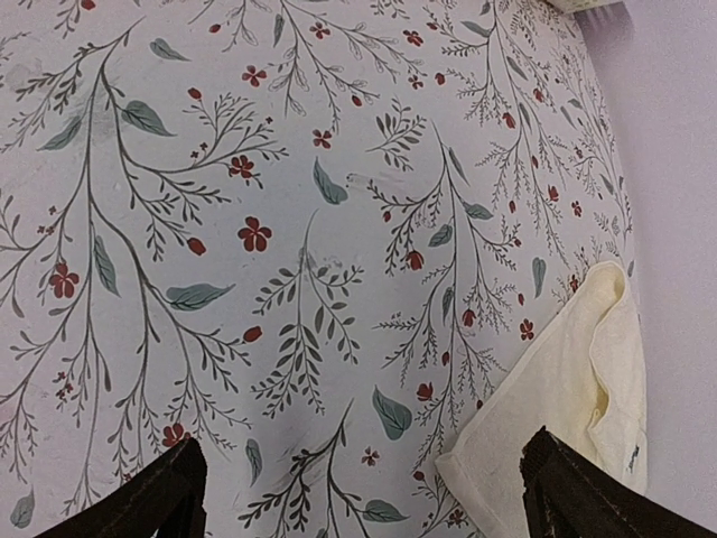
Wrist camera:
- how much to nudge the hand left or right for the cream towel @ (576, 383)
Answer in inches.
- right: 7.2 inches
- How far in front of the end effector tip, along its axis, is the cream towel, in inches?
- 5.7 inches
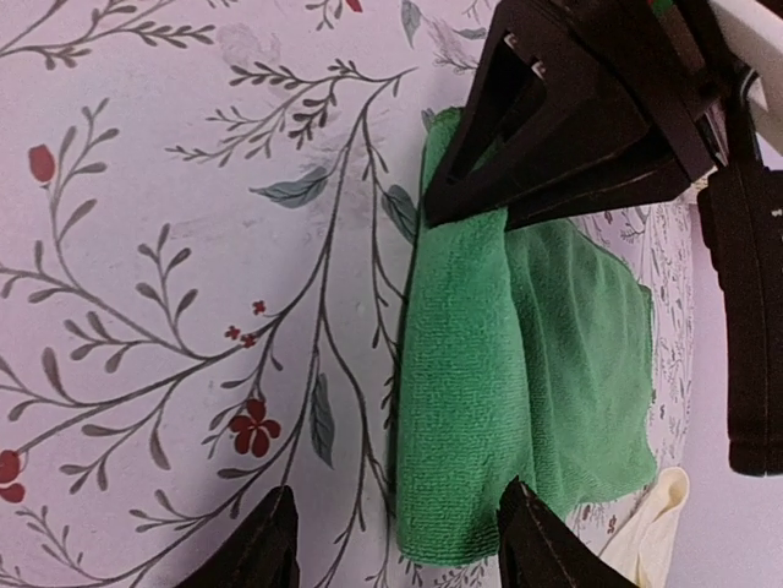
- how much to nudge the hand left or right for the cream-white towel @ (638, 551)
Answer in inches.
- right: 8.7 inches
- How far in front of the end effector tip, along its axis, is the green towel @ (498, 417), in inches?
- 1.0 inches
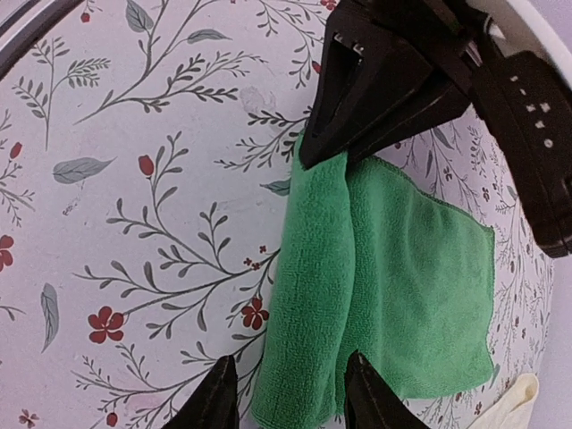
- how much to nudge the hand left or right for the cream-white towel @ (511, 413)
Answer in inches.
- right: 11.4 inches
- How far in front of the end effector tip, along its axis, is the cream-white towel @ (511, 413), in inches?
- 2.4 inches
